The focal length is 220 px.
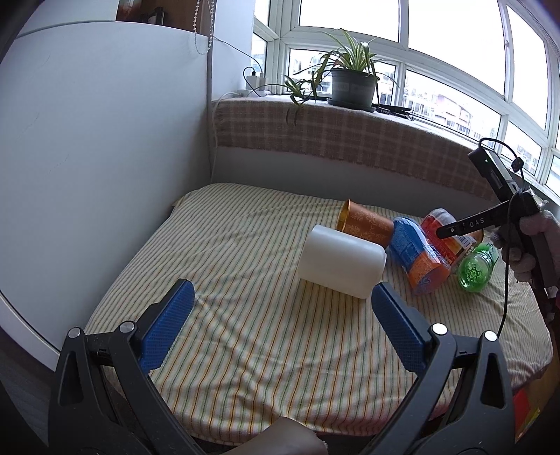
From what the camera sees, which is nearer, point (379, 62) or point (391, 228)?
point (391, 228)

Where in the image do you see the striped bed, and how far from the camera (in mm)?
[245, 350], 193 mm

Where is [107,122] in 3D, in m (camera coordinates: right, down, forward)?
(-0.276, -0.159, 0.232)

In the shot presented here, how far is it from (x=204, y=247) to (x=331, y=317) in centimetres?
21.1

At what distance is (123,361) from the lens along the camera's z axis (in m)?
0.045

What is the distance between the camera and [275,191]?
48.7 cm

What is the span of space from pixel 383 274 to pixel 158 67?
1.801 ft

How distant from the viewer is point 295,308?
24.4 centimetres

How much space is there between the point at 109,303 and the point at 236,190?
1.168ft

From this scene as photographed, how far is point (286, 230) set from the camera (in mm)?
368

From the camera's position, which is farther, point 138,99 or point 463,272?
point 138,99

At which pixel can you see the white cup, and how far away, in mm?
(341,261), 232 mm

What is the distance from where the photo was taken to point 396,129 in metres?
0.438

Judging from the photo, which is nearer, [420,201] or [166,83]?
[166,83]

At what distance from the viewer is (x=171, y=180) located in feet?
1.467

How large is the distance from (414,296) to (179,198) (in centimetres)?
52.6

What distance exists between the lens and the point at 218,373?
16.7cm

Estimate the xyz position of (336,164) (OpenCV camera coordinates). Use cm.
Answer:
(14.1, -14.8, 52.4)

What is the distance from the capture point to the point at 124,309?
8.17 inches
